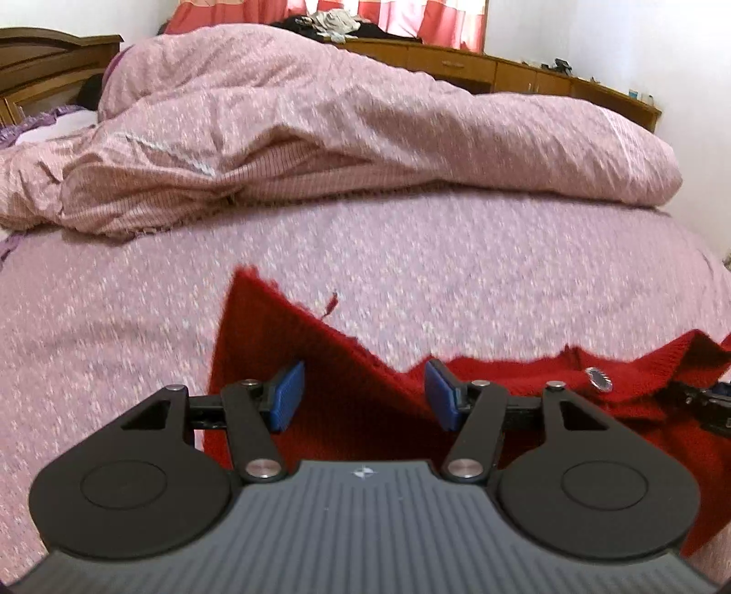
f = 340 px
Seen from the camera, of the surface at [554, 214] and the surface at [339, 108] the further one is the surface at [554, 214].
Measured from the camera, the closer of the surface at [180, 271] and the surface at [527, 193] is the surface at [180, 271].
From the camera's viewpoint, the closer of the surface at [445, 410] and the surface at [479, 253] is the surface at [445, 410].
Between the bed at [411, 255] and the surface at [479, 253], the distance is 89 millimetres.
From the camera's viewpoint, the farther of the bed at [411, 255] and the surface at [541, 169] is the surface at [541, 169].
From the surface at [445, 410] to the surface at [339, 108] it is 448 millimetres.
In the real scene, the surface at [541, 169] and the surface at [180, 271] are separated by 577 millimetres, point to point.
